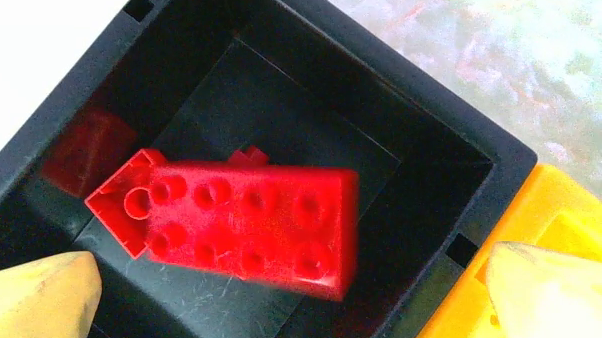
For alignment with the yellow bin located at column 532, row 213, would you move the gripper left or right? Right.
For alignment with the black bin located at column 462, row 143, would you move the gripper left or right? Right.
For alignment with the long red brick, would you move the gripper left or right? Left.
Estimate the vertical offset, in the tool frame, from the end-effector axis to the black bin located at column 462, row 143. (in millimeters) Up by 18 mm.
